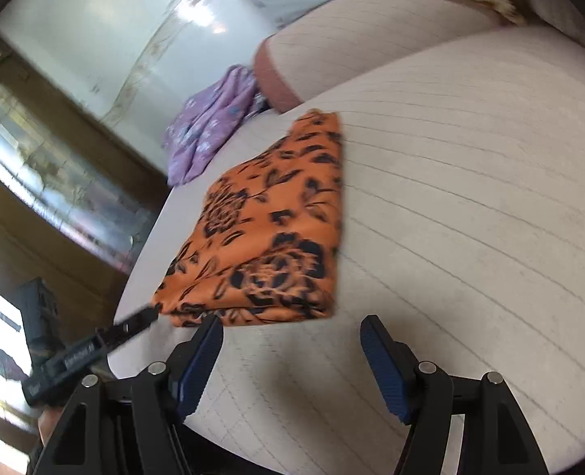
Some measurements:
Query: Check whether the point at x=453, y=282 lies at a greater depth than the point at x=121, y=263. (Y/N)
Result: N.
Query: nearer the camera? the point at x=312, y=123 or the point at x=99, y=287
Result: point at x=312, y=123
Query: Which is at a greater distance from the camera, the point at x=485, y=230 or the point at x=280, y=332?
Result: point at x=280, y=332
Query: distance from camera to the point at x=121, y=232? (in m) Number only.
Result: 0.996
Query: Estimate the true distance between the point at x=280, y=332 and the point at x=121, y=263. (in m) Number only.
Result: 1.089
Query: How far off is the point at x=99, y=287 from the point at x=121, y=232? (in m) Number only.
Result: 0.285
